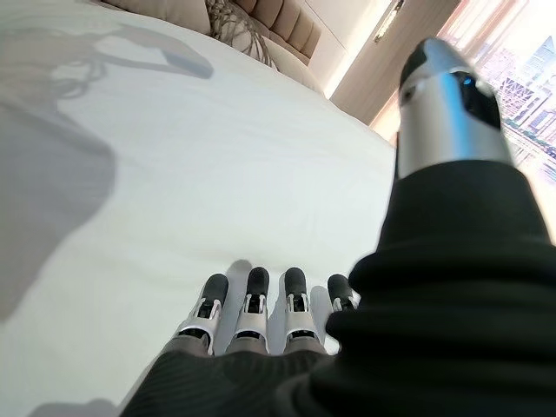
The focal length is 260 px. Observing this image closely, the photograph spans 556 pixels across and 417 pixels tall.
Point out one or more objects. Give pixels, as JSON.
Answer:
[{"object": "sheet", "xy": [218, 156]}]

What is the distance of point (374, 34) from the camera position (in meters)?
2.31

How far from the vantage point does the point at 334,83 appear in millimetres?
2600

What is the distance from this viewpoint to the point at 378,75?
8.264 ft

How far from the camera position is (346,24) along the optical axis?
2.11m

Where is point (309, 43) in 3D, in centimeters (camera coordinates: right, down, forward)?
(22.8, -109.7, 177.7)

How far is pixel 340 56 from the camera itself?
7.857 feet

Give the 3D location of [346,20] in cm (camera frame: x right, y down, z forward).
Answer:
(54.4, -145.9, 207.6)

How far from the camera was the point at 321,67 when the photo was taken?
7.615ft

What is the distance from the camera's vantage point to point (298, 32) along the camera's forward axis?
1.65 metres

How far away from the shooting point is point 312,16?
72.36 inches
